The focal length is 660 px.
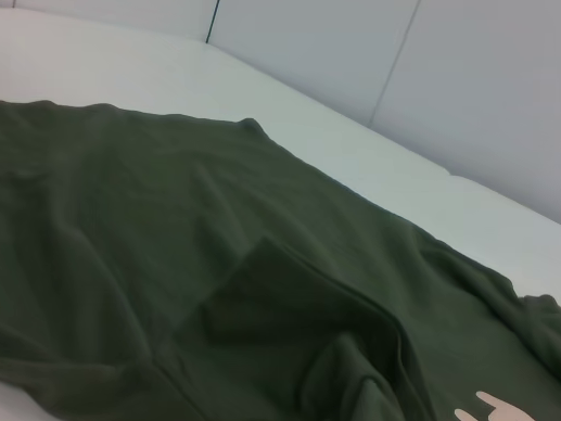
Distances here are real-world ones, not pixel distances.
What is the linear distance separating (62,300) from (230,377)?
11.2 centimetres

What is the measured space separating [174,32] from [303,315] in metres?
1.022

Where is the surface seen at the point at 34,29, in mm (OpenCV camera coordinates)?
(-338, -248, 907)

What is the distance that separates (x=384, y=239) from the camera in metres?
0.602

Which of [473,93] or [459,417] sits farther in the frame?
[473,93]

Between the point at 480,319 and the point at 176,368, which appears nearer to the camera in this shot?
the point at 176,368

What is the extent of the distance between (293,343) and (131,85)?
0.603m

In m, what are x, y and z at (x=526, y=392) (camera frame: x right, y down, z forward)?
(0.158, 0.117, 0.434)

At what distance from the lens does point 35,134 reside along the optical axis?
1.817 feet

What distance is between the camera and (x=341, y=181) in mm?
746

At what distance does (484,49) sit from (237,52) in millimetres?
467

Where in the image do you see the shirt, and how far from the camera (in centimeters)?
(179, 293), 39.9 centimeters

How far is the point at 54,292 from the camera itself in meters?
0.350

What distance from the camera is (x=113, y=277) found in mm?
361

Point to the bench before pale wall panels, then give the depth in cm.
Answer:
(342, 33), 111.8 cm

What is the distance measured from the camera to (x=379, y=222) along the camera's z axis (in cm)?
63.5

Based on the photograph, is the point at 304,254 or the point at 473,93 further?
the point at 473,93

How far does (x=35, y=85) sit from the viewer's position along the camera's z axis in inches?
27.35

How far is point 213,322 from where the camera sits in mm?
298
